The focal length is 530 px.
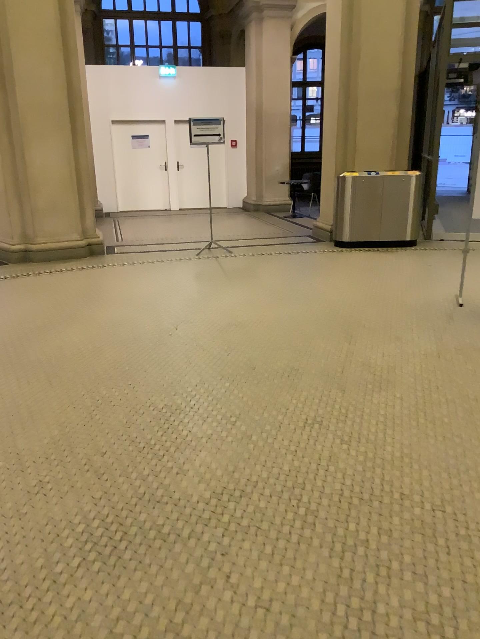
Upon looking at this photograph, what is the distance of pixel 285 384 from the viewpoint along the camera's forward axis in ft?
10.4

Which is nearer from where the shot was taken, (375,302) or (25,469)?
(25,469)

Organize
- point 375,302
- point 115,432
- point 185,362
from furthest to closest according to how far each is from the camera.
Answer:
point 375,302 → point 185,362 → point 115,432

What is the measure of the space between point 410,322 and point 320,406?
1.67m

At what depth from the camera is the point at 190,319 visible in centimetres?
434

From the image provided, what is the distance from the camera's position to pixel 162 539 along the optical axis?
194cm

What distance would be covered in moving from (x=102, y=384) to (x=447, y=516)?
2.03 m

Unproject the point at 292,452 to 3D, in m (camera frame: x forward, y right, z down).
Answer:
(2.49, 0.25, 0.65)

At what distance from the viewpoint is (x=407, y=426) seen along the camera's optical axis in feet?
8.80

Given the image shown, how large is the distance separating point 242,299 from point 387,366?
5.85 ft

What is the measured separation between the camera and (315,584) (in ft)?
5.68

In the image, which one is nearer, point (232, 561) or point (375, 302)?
point (232, 561)

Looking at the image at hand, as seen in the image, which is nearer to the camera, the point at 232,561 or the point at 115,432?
the point at 232,561

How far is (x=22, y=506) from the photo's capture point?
213cm

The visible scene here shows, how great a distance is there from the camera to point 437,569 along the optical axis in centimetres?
179

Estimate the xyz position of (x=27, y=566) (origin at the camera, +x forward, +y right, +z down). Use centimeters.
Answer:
(182, -72, 87)

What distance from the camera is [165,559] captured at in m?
1.85

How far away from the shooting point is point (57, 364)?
349 centimetres

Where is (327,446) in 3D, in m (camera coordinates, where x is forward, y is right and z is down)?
(2.52, 0.42, 0.64)

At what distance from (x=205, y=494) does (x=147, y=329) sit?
2103mm

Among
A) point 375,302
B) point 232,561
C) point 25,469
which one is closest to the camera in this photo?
point 232,561

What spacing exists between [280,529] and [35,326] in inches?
116

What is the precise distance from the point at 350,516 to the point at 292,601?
469mm
